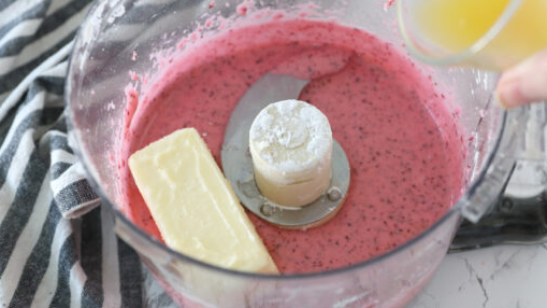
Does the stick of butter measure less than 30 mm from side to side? Nope.
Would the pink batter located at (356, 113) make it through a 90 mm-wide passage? Nope.
